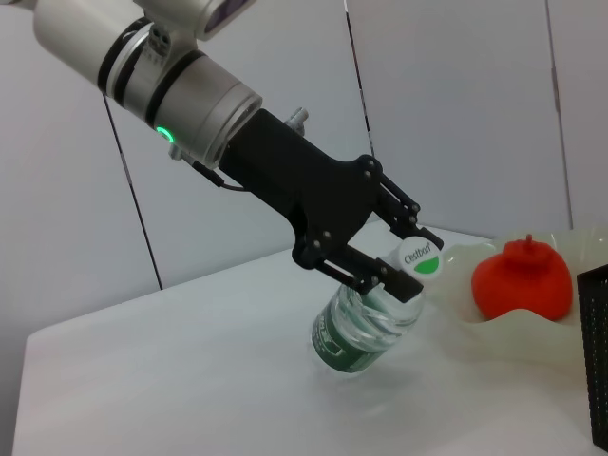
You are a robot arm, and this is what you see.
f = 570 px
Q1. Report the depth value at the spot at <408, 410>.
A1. About 43.6cm from the camera.

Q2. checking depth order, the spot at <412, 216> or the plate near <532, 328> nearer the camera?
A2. The closer one is the spot at <412, 216>.

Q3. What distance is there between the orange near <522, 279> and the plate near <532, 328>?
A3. Somewhere around 5.2cm.

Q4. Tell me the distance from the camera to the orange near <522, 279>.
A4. About 51.0cm.

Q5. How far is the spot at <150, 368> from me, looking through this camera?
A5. Roughly 61.6cm from the viewpoint.

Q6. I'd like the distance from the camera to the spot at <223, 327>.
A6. I'd estimate 68.4cm.

